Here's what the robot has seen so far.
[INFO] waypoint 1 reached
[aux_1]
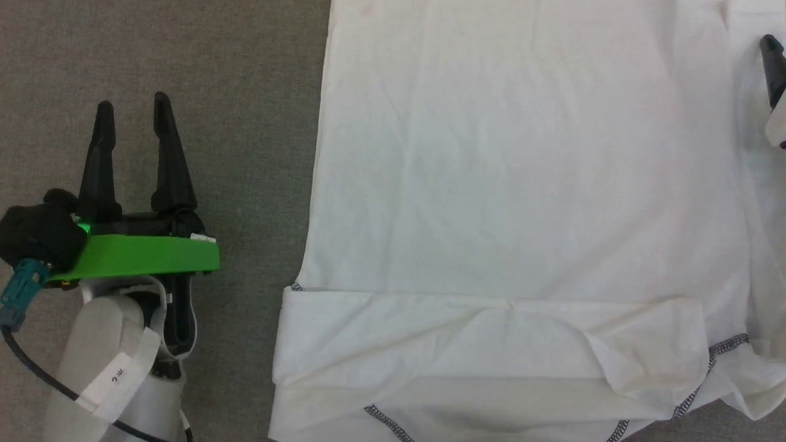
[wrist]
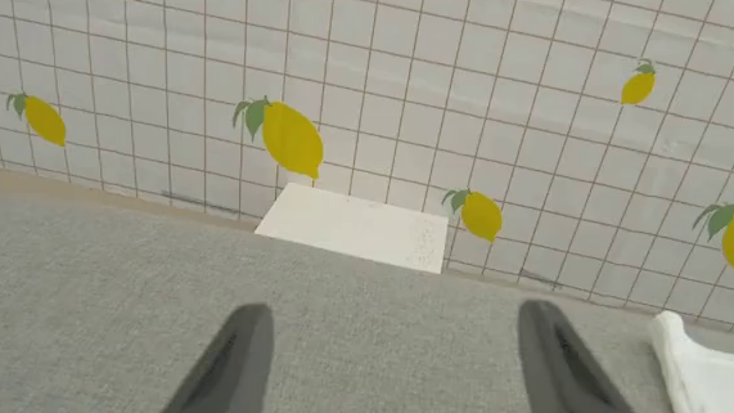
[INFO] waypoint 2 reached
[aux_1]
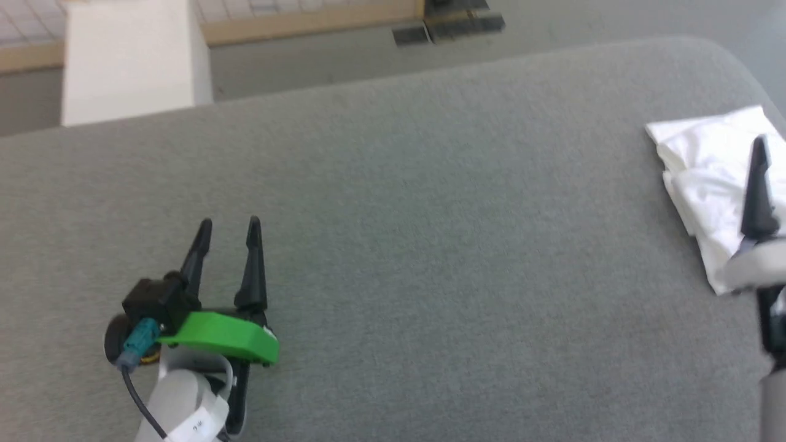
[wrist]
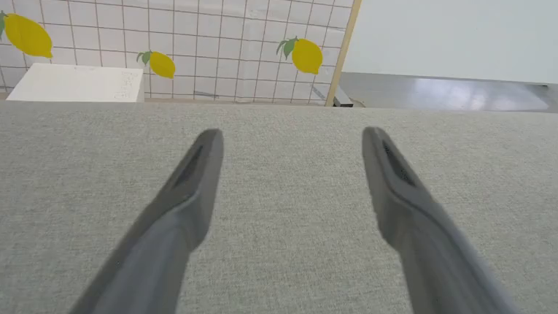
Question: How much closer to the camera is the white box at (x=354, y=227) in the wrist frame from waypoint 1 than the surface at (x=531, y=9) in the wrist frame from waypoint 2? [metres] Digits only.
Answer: 0.34

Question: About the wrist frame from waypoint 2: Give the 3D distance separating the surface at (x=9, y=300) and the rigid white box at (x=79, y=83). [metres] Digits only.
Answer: 0.65

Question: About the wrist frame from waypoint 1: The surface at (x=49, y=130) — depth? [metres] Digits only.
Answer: 0.89

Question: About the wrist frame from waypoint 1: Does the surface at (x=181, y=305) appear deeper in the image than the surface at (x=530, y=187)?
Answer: No

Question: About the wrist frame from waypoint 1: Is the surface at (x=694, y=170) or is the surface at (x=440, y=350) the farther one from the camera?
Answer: surface at (x=694, y=170)

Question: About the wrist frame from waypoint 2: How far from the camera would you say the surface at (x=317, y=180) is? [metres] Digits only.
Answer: 0.27

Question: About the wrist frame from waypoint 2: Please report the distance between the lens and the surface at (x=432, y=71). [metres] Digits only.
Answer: 1.22

